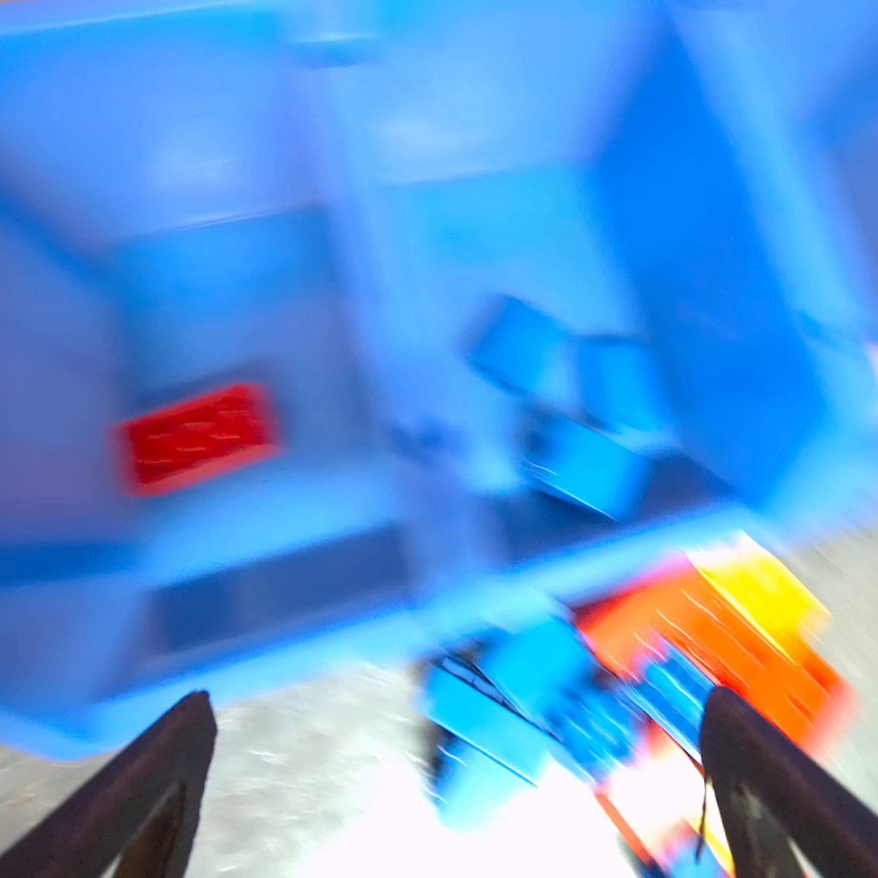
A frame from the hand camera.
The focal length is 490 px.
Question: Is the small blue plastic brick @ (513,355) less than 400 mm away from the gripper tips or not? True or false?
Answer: true

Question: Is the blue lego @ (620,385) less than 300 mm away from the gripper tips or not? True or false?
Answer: true

